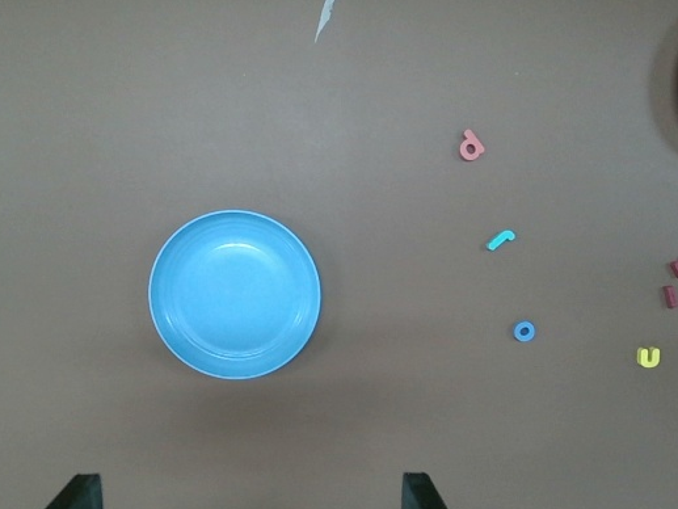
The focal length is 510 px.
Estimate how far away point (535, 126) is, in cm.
58.2
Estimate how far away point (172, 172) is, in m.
0.590
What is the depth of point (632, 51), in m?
0.570
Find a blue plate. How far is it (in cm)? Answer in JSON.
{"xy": [235, 293], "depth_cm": 60.6}
